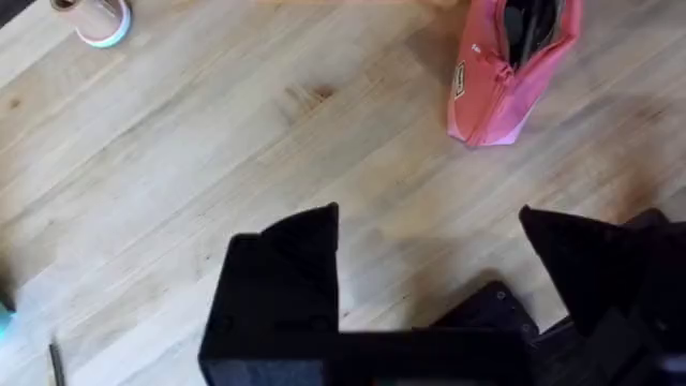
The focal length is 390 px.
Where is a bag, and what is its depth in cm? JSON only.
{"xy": [520, 35], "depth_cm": 43.4}
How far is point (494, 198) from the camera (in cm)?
43.9
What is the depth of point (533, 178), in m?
0.44
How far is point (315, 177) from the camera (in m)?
0.48
